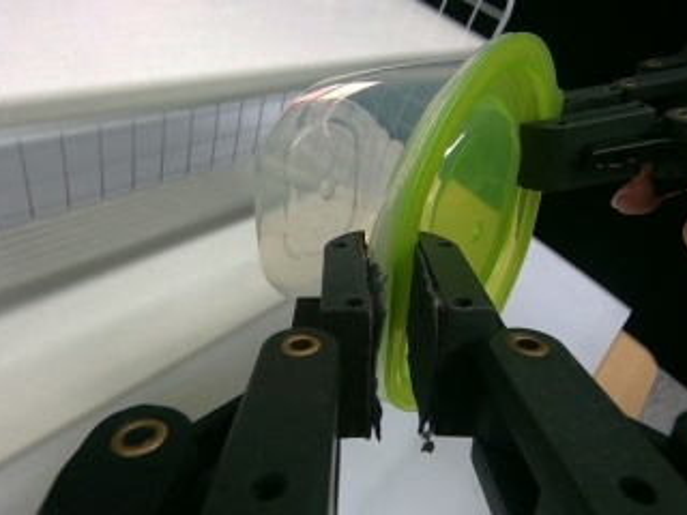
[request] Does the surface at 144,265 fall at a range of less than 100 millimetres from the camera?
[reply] no
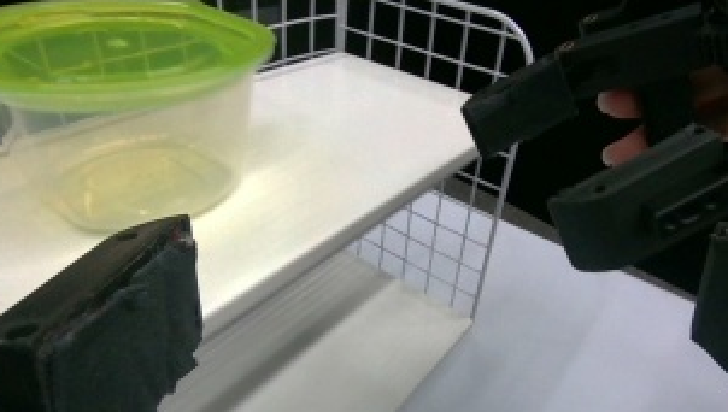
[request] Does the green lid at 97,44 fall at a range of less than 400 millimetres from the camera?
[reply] yes
